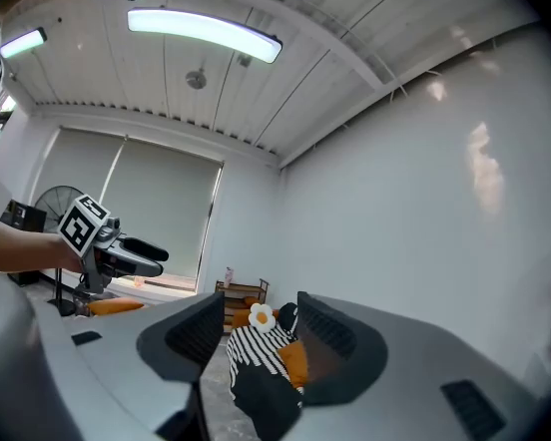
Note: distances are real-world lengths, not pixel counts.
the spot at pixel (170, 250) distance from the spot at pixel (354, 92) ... 2.99 m
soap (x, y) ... no soap in view
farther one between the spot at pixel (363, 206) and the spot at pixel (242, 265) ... the spot at pixel (242, 265)
